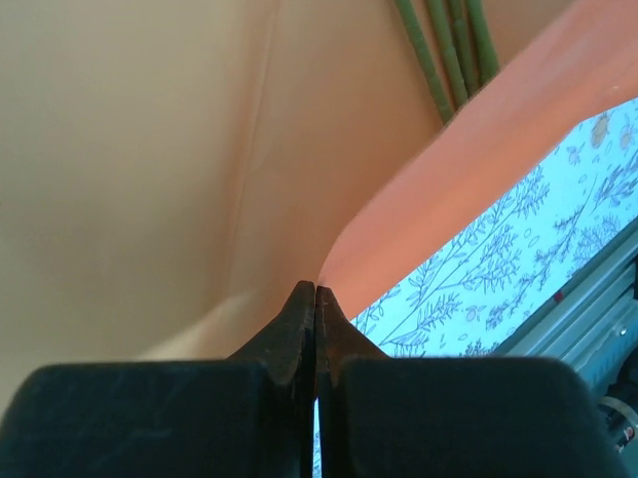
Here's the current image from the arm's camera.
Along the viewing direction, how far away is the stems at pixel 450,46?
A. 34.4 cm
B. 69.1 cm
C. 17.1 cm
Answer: C.
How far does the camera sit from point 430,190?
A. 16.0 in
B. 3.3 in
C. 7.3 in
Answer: C.
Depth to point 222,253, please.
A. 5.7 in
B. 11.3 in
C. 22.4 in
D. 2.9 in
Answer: A.
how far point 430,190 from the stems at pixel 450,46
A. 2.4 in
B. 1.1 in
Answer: A.
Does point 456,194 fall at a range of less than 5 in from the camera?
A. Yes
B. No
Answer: B.
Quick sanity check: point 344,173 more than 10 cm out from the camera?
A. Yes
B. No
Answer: A.
